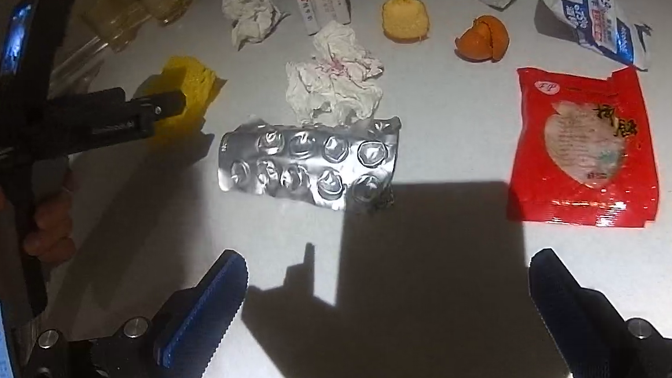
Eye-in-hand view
is there a red packet here
Reply YES or NO.
YES
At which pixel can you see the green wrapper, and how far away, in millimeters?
green wrapper not found
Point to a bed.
bed not visible
Judging by the image, how wide do you think the blister pack is in millimeters?
50 mm
